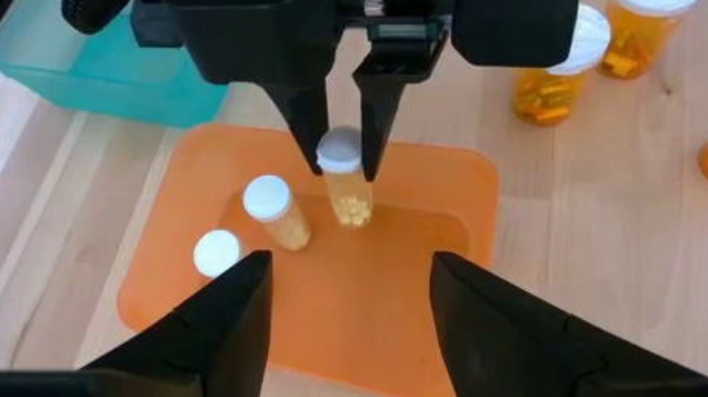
Question: How far forward along the approach axis does the medicine bottle at (347, 191) sit relative to the gripper's fingertips in inches?
Answer: 6.4

Question: How far forward of the tool tip is the orange bin at (454, 199), along the tool axis in inches?
Answer: 7.6

Question: What lateral correction lines the TCP up with the orange bin at (454, 199) in inches? Positive means right.
Answer: 3.2

Question: Check whether the end effector's approach axis comes within 2 in of the medicine bottle at (347, 191).
Answer: Yep

